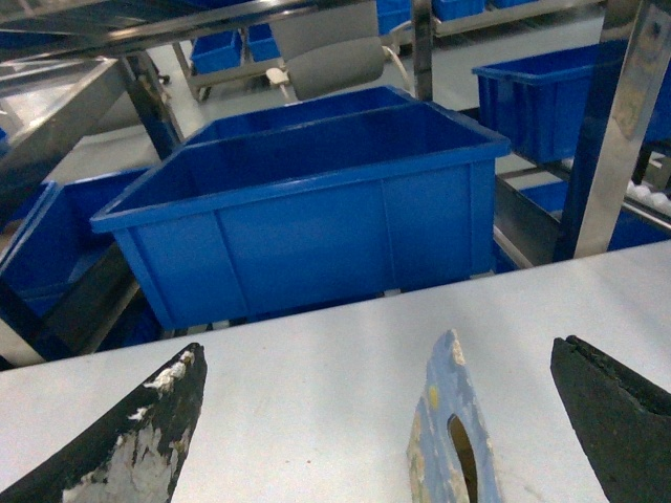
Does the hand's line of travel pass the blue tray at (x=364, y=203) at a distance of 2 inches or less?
no
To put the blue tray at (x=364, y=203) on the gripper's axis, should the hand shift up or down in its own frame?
down
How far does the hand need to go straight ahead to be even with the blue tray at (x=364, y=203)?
14.2 inches
